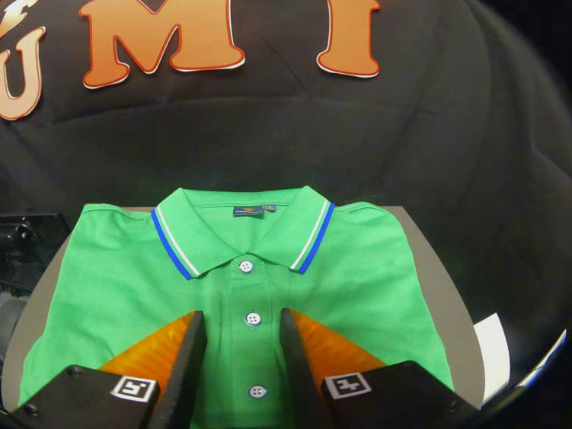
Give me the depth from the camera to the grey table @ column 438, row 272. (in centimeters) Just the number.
20.5

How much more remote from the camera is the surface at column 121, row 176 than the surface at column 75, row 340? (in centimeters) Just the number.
43.9

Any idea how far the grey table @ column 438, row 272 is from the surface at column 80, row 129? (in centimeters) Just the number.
75.2

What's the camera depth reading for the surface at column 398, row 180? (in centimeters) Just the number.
69.0

